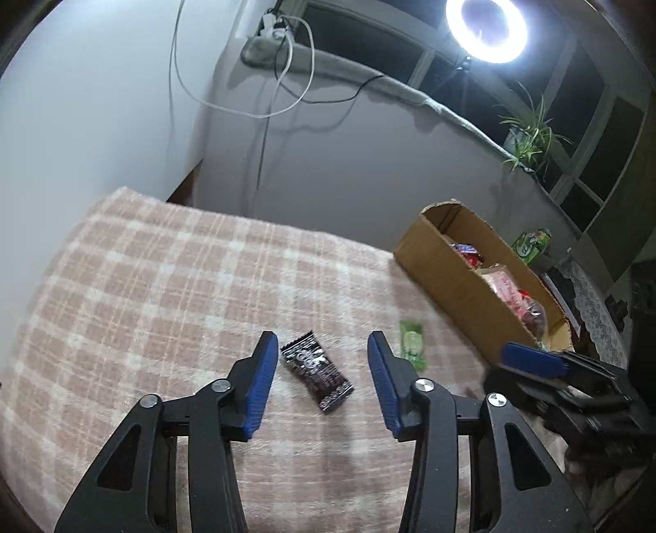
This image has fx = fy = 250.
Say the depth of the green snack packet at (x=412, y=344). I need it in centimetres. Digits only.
19.4
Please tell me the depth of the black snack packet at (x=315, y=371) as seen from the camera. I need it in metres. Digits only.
0.148
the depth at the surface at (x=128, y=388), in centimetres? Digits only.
10.0
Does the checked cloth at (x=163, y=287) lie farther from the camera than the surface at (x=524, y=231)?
no
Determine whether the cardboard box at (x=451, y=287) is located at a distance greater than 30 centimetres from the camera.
no
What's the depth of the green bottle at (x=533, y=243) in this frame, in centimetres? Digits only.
70.1
